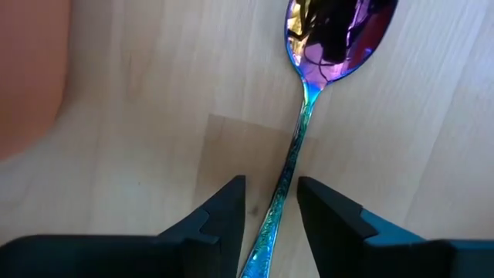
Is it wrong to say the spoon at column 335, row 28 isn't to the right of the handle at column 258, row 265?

yes

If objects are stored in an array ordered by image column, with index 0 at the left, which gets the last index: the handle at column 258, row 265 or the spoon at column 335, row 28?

the spoon

